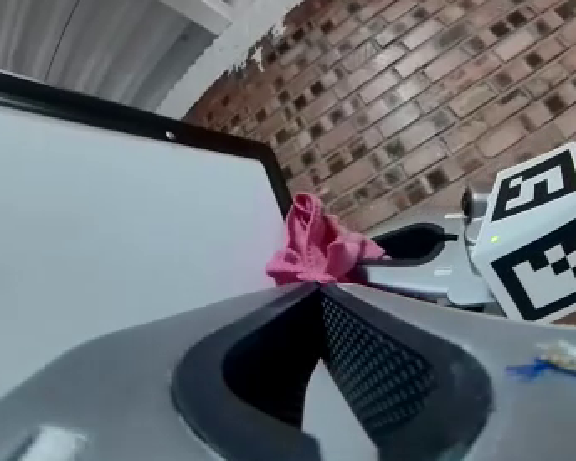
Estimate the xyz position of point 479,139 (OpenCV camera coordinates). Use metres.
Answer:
(0.423, -0.182, 0.431)

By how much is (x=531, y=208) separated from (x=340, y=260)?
0.428 feet

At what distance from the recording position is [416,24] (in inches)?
17.73

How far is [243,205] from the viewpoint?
19.2cm

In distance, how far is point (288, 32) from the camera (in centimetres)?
69.3

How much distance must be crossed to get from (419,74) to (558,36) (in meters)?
0.38

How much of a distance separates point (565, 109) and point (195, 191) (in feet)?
2.28

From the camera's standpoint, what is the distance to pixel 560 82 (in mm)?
286

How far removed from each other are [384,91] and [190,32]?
1.10m

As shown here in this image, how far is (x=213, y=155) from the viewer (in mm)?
183

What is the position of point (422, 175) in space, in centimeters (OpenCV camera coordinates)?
(31.3, -11.9, 52.4)

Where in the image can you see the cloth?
(312, 245)

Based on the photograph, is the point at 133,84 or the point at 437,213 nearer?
the point at 437,213

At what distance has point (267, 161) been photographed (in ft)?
0.74

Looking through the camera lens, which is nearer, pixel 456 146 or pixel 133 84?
pixel 456 146

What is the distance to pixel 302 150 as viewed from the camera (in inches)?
27.97

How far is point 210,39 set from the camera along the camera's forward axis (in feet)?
3.26

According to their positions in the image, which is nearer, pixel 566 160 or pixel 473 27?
pixel 566 160
